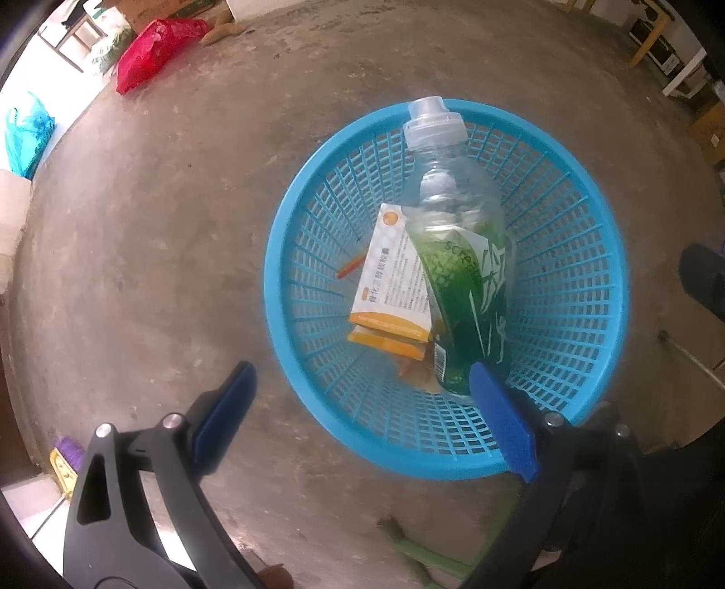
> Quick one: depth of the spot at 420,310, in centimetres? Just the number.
22.4
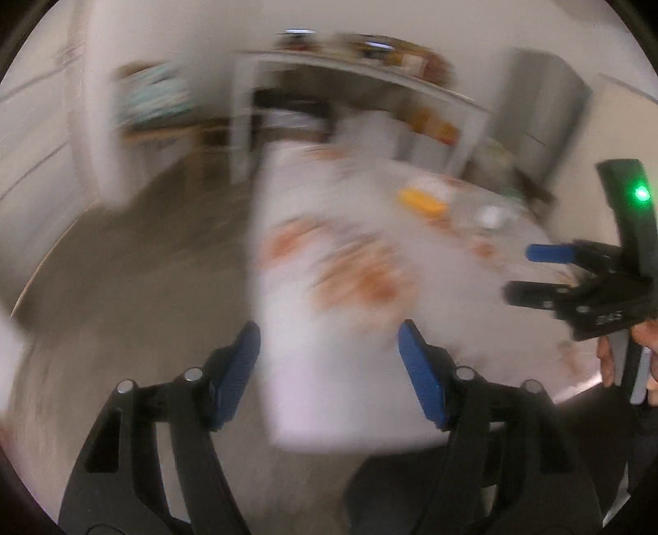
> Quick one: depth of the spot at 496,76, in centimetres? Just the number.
145.2
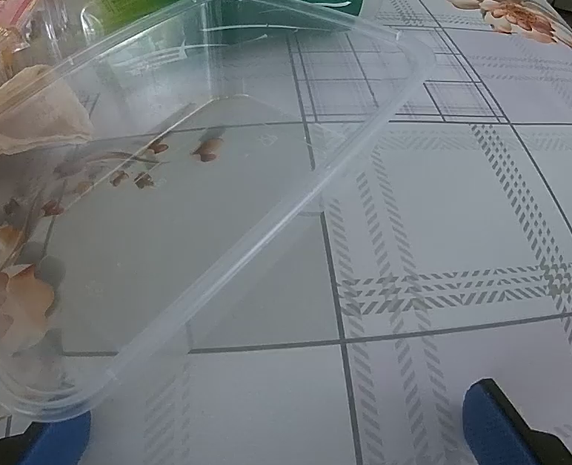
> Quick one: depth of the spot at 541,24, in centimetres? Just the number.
26.3
